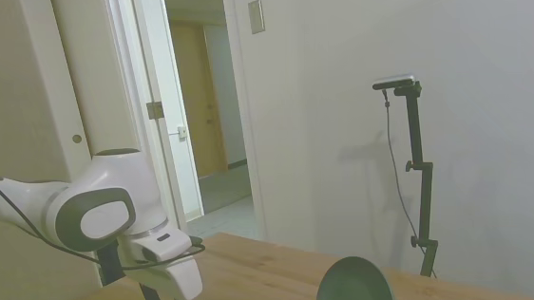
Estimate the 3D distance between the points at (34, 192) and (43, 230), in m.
0.072
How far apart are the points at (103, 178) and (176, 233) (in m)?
0.146
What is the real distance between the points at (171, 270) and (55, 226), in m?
0.173
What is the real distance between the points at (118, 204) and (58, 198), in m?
0.079
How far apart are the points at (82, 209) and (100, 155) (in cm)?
10.3
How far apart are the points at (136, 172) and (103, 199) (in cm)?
7.1
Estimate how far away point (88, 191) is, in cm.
52.5
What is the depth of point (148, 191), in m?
0.590
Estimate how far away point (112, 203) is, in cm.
53.0
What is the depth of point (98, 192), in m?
0.528
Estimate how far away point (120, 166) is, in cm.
55.9
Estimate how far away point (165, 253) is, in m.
0.578
